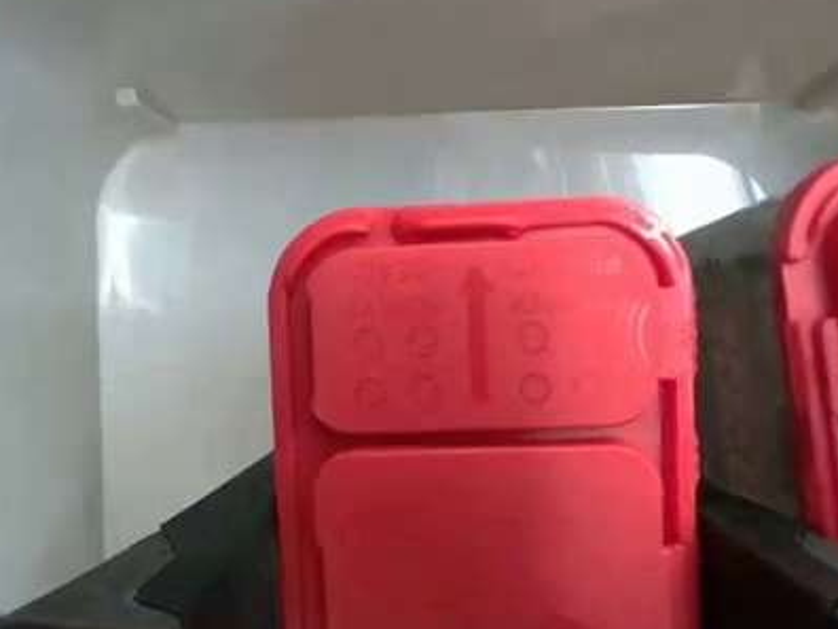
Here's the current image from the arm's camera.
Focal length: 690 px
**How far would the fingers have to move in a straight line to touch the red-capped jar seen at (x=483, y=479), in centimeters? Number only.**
3.6

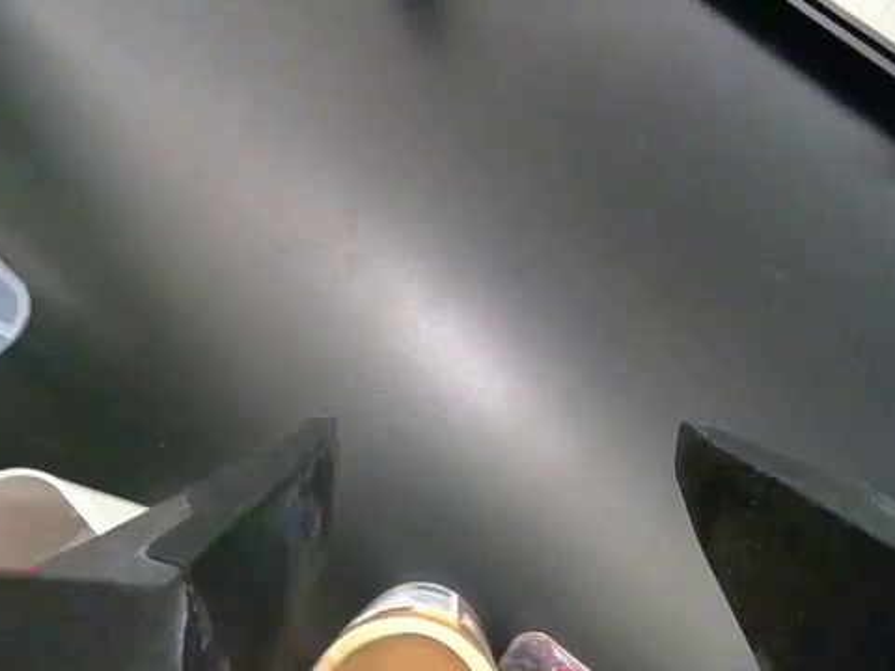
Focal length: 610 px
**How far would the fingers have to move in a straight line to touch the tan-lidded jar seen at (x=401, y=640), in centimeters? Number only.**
9.4

